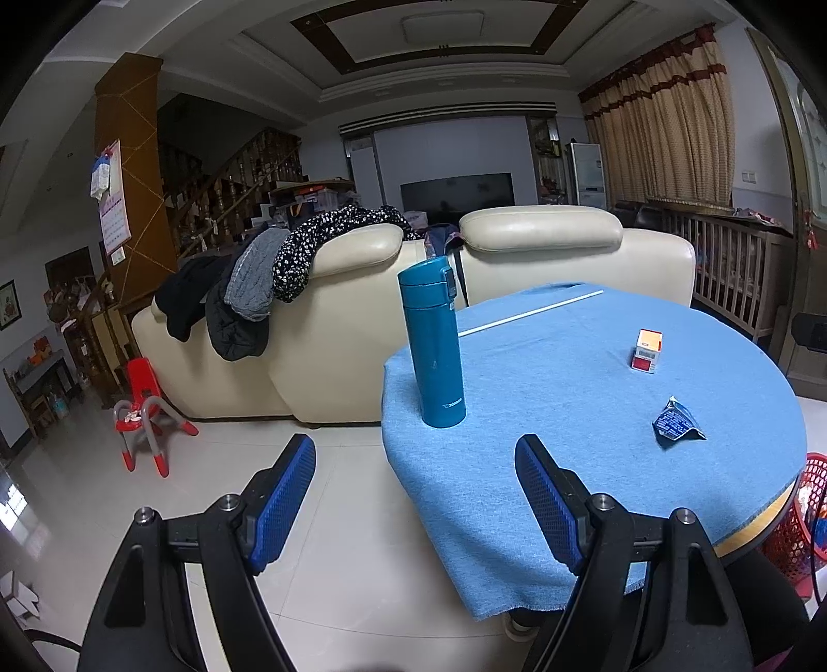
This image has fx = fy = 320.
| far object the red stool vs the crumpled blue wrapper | the red stool |
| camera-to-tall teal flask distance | 0.382 meters |
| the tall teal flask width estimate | 0.062 meters |
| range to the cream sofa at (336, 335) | 1.058 meters |
